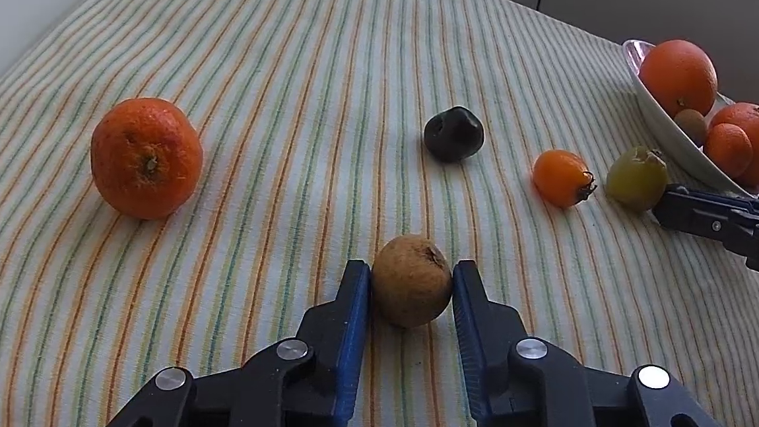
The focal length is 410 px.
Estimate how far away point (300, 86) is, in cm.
17.9
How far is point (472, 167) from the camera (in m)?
0.179
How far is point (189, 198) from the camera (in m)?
0.125
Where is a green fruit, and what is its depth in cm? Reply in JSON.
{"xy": [637, 178], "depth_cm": 17.9}
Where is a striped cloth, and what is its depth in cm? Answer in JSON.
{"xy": [307, 59], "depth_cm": 19.6}
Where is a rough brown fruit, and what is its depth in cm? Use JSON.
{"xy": [410, 270], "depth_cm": 11.1}
